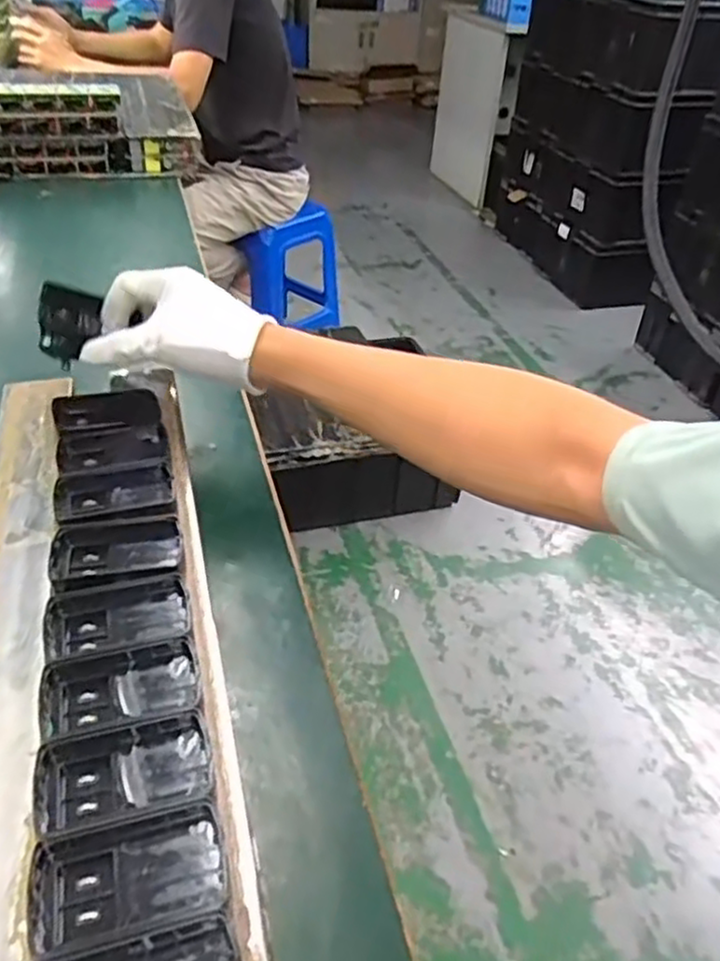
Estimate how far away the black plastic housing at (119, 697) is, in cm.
33.8
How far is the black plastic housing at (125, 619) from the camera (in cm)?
37.1
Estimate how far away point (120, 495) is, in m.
0.440
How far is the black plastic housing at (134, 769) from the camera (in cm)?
30.5
